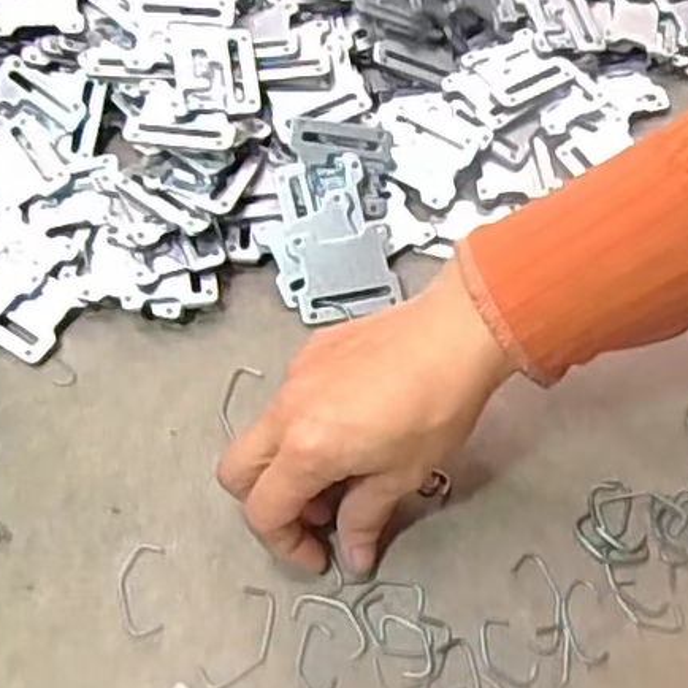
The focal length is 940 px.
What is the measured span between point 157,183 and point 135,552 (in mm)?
174

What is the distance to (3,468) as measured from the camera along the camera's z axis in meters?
0.420

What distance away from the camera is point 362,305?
0.456 meters

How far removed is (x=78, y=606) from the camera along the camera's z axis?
388mm

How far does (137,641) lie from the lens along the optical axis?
0.379 metres

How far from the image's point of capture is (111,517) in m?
0.407

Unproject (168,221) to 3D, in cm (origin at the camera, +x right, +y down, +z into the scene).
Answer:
(-8.1, -5.7, 45.1)

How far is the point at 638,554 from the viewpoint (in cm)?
39.0

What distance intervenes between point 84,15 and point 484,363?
12.03 inches

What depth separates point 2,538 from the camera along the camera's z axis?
403 millimetres

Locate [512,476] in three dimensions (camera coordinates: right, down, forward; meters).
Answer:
(0.076, 0.059, 0.413)

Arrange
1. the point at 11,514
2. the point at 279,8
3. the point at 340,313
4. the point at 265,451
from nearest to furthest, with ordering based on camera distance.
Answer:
1. the point at 265,451
2. the point at 11,514
3. the point at 340,313
4. the point at 279,8

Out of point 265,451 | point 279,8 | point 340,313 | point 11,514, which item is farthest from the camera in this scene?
point 279,8

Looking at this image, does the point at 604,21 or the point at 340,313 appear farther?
the point at 604,21

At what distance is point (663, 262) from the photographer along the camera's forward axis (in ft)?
1.003

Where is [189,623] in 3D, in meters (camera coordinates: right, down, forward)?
(-0.061, 0.113, 0.383)

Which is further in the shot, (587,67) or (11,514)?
(587,67)

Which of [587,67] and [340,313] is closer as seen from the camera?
[340,313]

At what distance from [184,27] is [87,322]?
0.511ft

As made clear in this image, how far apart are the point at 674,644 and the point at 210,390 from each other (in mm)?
230

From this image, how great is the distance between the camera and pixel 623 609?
37.8 cm

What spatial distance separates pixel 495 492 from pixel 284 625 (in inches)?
4.22

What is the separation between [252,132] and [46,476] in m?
0.190
